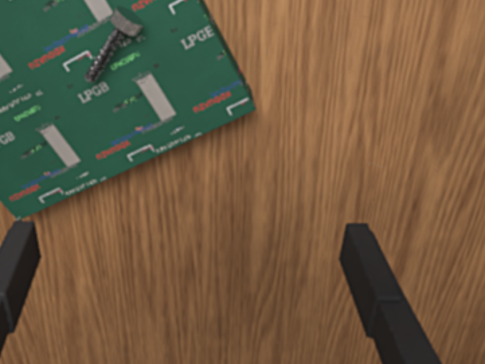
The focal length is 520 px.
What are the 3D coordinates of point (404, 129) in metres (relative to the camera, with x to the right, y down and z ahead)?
(0.090, -0.030, 0.304)

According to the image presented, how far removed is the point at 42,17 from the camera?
0.223m

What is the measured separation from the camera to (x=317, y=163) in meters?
0.312

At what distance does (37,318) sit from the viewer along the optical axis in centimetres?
37.0

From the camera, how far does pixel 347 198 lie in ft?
1.078

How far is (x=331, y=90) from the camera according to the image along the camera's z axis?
0.939 ft

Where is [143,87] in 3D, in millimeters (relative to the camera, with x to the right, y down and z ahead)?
(-49, -47, 247)

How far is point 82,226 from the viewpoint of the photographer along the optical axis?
0.325 meters

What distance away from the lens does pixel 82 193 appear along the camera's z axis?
0.311 metres

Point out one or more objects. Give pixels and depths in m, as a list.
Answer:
- bolt (115, 39): 0.223 m
- box (40, 43): 0.230 m

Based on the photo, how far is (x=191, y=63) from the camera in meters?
0.243
